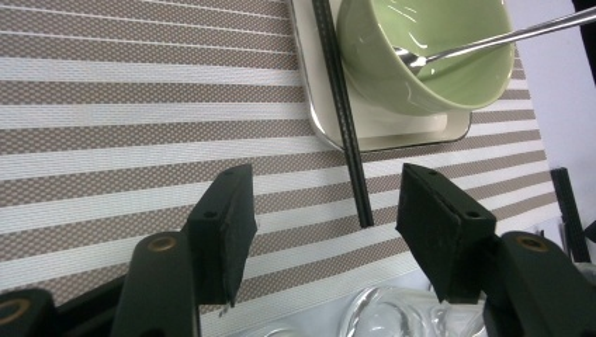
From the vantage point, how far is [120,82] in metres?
0.156

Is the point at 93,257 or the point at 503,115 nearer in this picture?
the point at 93,257

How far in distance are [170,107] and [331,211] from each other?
11.4cm

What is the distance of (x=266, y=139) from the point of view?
0.611 feet

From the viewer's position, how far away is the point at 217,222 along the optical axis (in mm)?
72

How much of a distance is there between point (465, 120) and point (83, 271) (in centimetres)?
27.2

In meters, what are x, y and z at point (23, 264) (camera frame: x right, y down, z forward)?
(-0.117, 0.041, 0.129)

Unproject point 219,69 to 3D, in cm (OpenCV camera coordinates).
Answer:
(-4.7, -5.9, 18.1)

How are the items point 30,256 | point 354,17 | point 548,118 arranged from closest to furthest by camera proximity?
point 30,256 → point 354,17 → point 548,118

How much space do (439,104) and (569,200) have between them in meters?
0.275

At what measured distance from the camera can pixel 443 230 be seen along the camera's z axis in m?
0.081

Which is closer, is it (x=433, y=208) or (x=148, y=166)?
(x=433, y=208)

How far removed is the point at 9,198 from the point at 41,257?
0.094ft

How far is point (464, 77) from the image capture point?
0.216 metres

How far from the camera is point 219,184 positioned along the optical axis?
0.089 m

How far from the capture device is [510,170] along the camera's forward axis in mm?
294

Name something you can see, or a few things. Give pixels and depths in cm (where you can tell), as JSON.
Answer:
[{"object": "green bowl", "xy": [435, 63]}, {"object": "single black chopstick", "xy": [345, 120], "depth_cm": 18.6}, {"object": "spoon", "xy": [492, 42], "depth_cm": 20.4}]

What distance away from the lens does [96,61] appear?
0.503 feet
